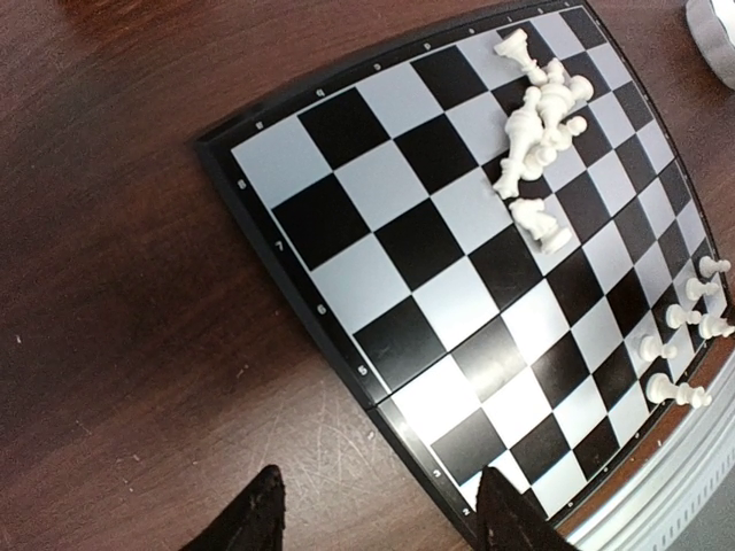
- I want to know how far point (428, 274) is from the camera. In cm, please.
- Its depth is about 17.0 cm.
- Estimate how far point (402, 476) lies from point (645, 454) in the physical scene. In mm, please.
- About 194 mm apart.
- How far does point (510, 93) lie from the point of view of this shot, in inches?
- I'd estimate 7.1 in.
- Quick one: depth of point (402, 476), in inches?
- Roughly 7.2 in.
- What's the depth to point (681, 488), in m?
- Estimated at 0.234 m.
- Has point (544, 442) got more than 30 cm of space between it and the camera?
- no
